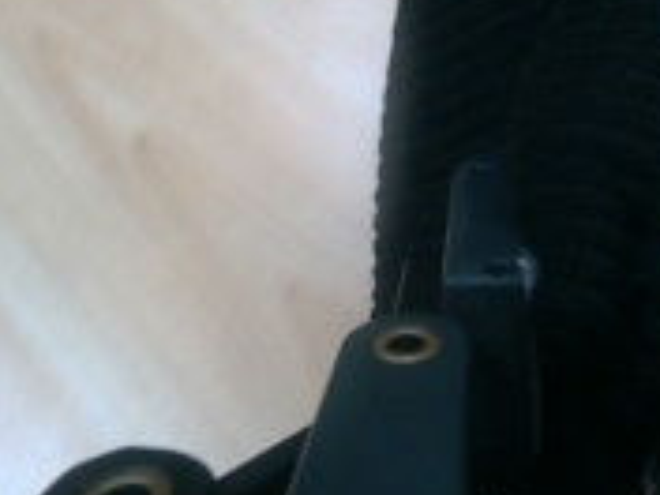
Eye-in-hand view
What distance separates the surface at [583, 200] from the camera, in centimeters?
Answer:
Around 8.1 centimeters.
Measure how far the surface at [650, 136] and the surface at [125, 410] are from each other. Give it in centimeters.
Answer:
Around 13.2 centimeters.
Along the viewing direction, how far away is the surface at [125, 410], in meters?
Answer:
Around 0.179 meters.
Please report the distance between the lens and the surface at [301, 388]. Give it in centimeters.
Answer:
Around 17.5 centimeters.
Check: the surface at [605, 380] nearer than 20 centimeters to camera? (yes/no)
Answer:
Yes.
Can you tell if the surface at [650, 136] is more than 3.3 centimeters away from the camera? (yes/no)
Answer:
Yes.
